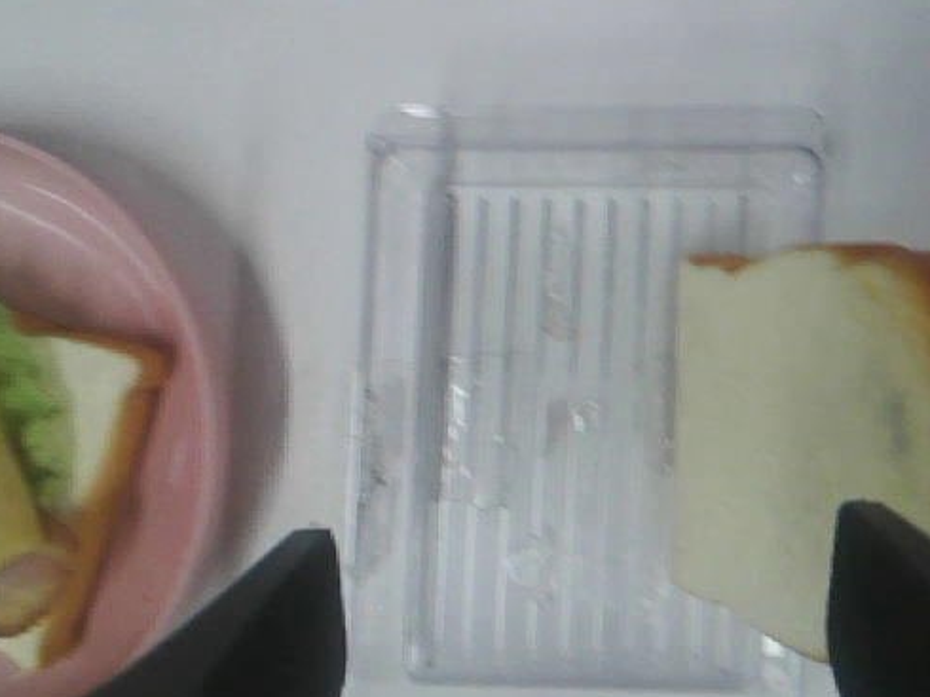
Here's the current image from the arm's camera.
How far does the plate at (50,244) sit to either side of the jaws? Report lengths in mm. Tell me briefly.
169 mm left or so.
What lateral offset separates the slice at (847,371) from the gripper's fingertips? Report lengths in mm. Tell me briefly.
Maybe 63 mm right.
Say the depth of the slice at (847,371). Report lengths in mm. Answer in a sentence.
The camera is 209 mm from the slice at (847,371).
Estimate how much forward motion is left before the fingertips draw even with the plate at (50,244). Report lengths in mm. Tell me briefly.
Roughly 212 mm ahead of the tips.
